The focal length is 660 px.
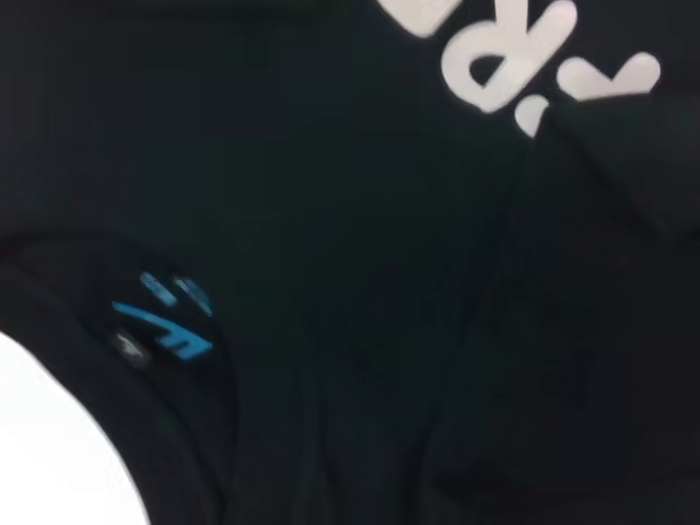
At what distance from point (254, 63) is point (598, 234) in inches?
5.84

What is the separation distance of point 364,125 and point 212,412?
12.6 centimetres

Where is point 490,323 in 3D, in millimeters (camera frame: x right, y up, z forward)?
(49, -22, 246)

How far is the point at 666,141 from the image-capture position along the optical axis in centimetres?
24.5

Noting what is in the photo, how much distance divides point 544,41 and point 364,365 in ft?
0.462

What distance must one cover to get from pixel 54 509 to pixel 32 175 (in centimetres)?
13.0

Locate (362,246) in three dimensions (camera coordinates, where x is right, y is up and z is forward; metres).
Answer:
(0.002, 0.007, 0.253)

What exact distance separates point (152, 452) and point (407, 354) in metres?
0.103

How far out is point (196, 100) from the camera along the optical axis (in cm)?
26.6

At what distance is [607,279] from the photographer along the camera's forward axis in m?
0.243

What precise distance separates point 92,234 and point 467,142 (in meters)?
0.151

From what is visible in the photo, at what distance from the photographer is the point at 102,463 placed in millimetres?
253

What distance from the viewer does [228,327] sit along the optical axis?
0.841 ft

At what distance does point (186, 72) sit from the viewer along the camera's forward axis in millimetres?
267

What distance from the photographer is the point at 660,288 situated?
0.789 feet

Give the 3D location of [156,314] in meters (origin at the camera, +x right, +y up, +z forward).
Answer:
(-0.078, -0.020, 0.259)

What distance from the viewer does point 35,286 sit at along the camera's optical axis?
0.866 feet

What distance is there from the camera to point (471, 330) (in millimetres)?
246
